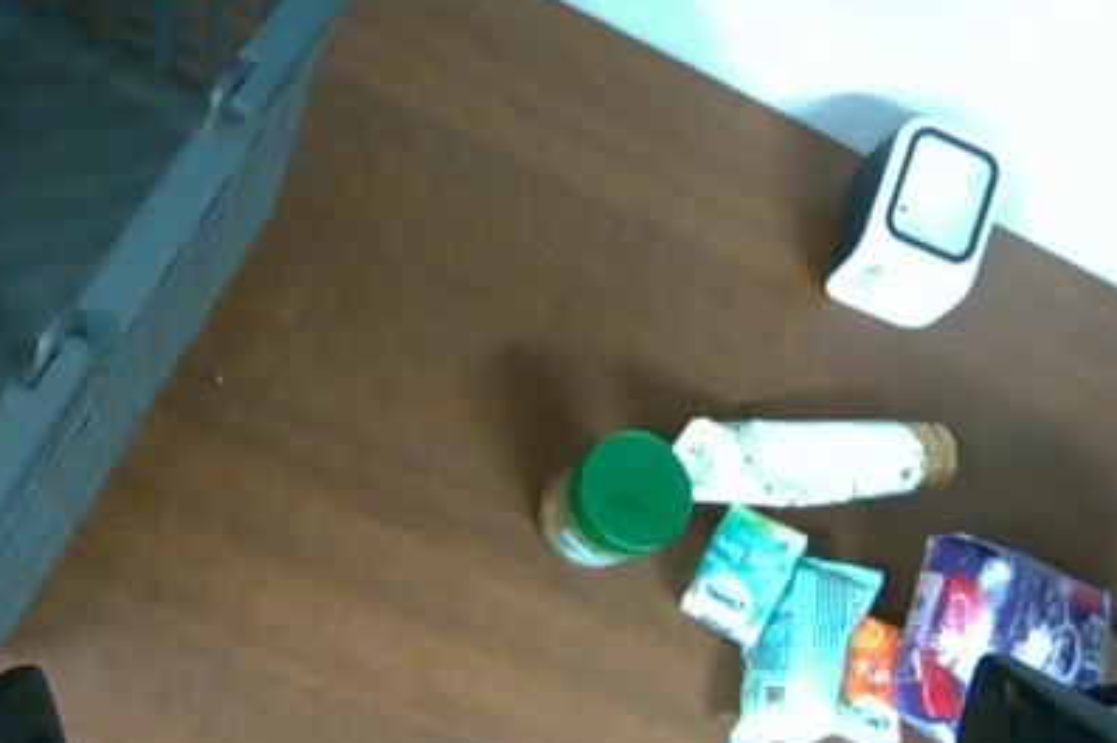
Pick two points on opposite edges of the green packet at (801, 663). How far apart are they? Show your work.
True size ≈ 11.5 cm
Endpoints: (779, 742), (830, 563)
Size in the image = √((830 - 779)² + (742 - 563)²) = 186 px
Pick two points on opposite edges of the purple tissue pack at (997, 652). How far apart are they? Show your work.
True size ≈ 13.1 cm
Endpoints: (906, 627), (1101, 682)
Size in the image = √((1101 - 906)² + (682 - 627)²) = 203 px
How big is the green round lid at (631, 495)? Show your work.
True size ≈ 6.9 cm
Endpoints: (589, 538), (674, 453)
Size in the image = √((674 - 589)² + (538 - 453)²) = 120 px
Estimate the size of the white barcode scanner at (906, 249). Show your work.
True size ≈ 14.2 cm
Endpoints: (883, 319), (947, 127)
Size in the image = √((947 - 883)² + (319 - 127)²) = 202 px
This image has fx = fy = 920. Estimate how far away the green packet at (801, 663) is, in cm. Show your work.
Depth = focal length × true size / size in the image = 920 × 11.5 / 186 = 56.9 cm
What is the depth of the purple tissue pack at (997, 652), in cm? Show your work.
Depth = focal length × true size / size in the image = 920 × 13.1 / 203 = 59.4 cm
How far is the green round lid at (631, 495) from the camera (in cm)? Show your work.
Depth = focal length × true size / size in the image = 920 × 6.9 / 120 = 52.9 cm
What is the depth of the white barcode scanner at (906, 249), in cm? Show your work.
Depth = focal length × true size / size in the image = 920 × 14.2 / 202 = 64.7 cm
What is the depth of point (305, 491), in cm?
54.0
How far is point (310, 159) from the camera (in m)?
0.608
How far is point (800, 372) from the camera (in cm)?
66.2
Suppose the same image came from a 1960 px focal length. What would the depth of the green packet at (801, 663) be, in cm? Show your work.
Depth = focal length × true size / size in the image = 1960 × 11.5 / 186 = 121.2 cm
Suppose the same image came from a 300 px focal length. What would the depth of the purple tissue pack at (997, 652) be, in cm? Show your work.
Depth = focal length × true size / size in the image = 300 × 13.1 / 203 = 19.4 cm
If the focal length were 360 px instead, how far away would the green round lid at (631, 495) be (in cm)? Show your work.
Depth = focal length × true size / size in the image = 360 × 6.9 / 120 = 20.7 cm
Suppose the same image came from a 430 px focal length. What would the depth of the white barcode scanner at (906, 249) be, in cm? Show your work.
Depth = focal length × true size / size in the image = 430 × 14.2 / 202 = 30.2 cm
